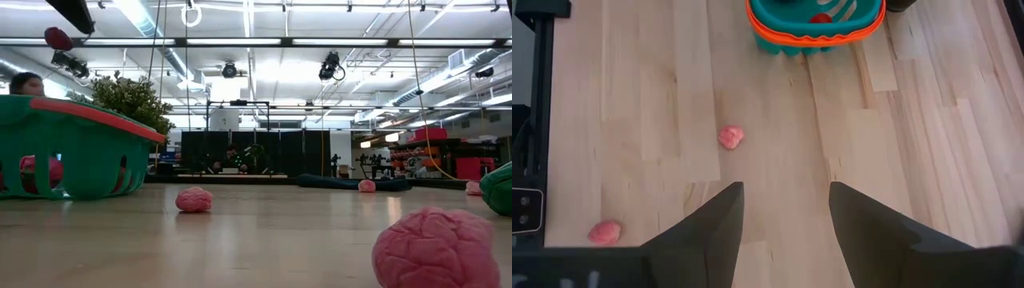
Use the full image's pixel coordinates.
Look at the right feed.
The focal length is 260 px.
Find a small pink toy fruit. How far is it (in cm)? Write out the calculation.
Pixel: (731, 137)
Endpoints: (722, 145), (737, 127)
Size in the image = √((737 - 722)² + (145 - 127)²) = 23 px
Real size ≈ 3.0 cm
Depth = focal length × real size / size in the image = 260 × 3.0 / 23 = 33.9 cm
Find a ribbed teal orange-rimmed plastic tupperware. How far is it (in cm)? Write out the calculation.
Pixel: (816, 32)
Endpoints: (753, 27), (878, 27)
Size in the image = 878 - 753 = 125 px
Real size ≈ 15.0 cm
Depth = focal length × real size / size in the image = 260 × 15.0 / 125 = 31.2 cm
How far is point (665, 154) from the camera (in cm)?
32.1
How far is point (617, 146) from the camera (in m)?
0.315
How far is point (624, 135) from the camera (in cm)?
32.0
